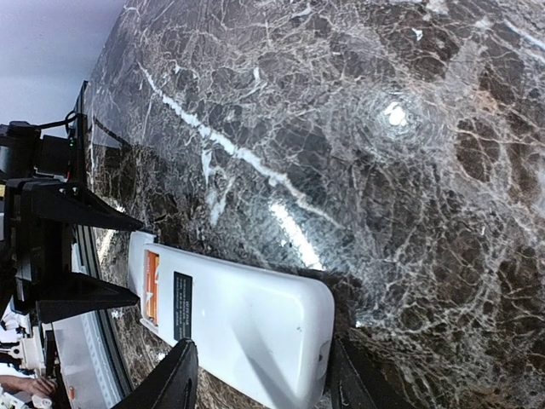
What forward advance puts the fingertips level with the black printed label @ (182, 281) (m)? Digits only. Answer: 0.044
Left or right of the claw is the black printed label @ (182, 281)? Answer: left
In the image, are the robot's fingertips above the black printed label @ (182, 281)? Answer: no
